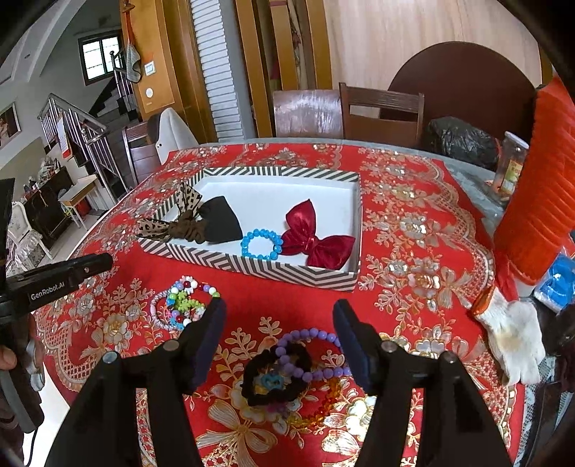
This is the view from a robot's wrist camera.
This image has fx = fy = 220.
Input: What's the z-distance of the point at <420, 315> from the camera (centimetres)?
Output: ~19.9 centimetres
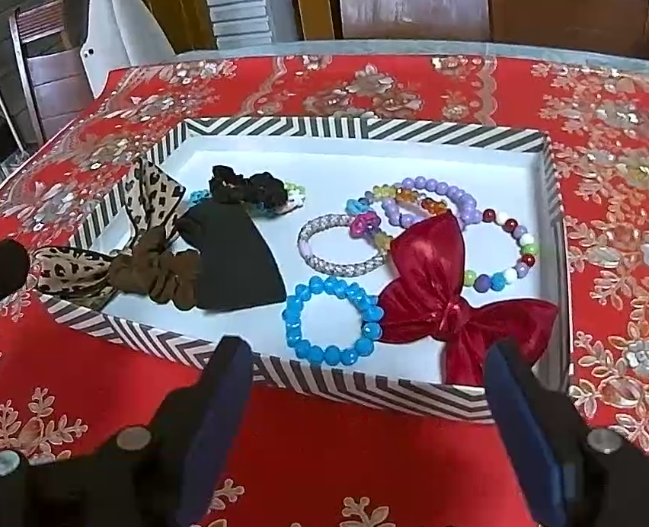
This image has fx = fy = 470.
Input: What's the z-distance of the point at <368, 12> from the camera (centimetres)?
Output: ~96.0 centimetres
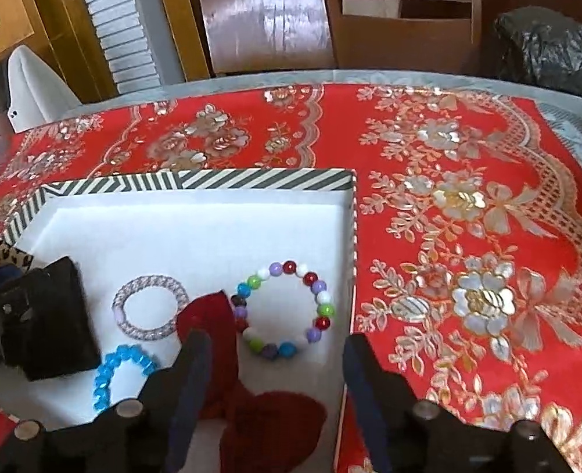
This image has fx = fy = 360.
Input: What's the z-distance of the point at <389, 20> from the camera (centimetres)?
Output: ~69.6 centimetres
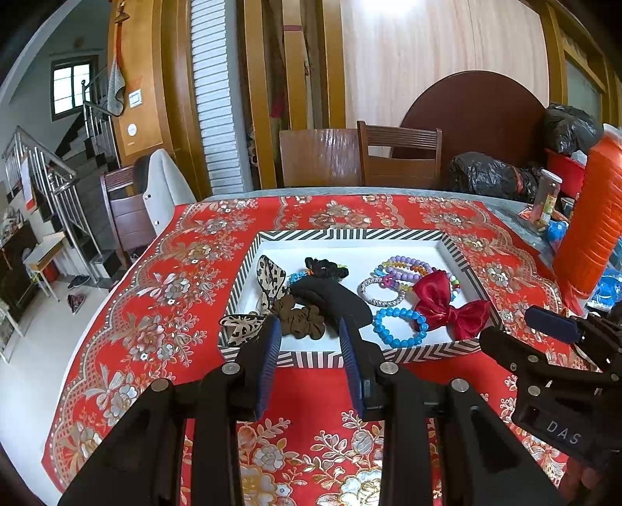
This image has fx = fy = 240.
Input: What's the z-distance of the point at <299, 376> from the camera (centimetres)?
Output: ~23.0 centimetres
